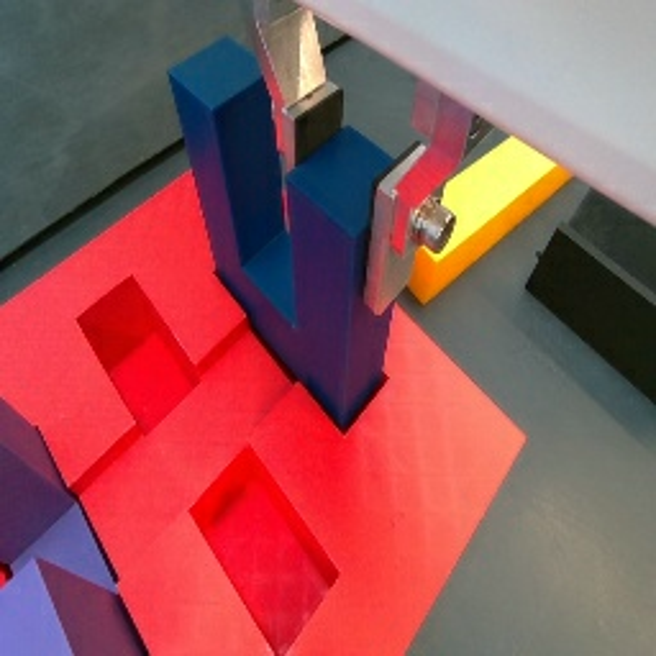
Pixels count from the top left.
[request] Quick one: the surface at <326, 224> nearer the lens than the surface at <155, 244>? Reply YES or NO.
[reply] YES.
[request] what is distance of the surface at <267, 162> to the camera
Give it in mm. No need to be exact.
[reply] 186
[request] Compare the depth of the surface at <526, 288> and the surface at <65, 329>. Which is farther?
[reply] surface at <526, 288>
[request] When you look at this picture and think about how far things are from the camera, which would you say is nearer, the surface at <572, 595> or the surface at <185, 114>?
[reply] surface at <185, 114>
